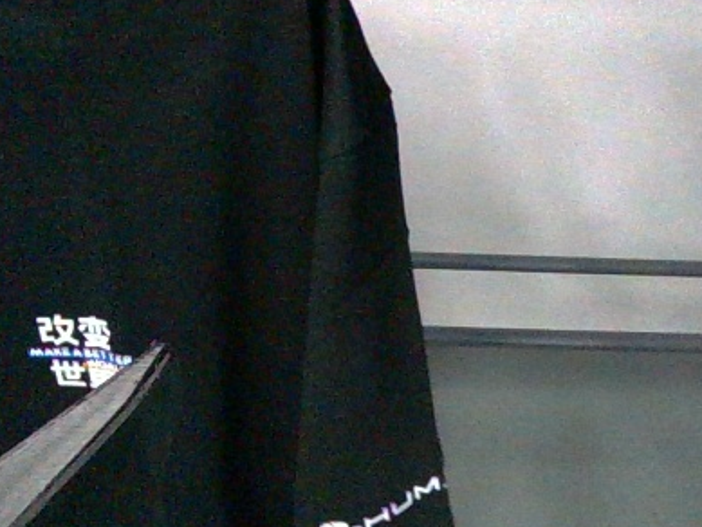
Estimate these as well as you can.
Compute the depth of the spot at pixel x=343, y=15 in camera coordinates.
Estimated at 26.1 cm.

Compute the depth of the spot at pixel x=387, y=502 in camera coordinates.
Estimated at 33.4 cm.

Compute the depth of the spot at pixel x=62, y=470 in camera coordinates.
Estimated at 7.5 cm.

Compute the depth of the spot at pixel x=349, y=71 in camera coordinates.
Estimated at 26.3 cm.

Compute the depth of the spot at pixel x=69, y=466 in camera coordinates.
Estimated at 7.5 cm.

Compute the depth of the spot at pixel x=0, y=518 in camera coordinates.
Estimated at 6.8 cm.

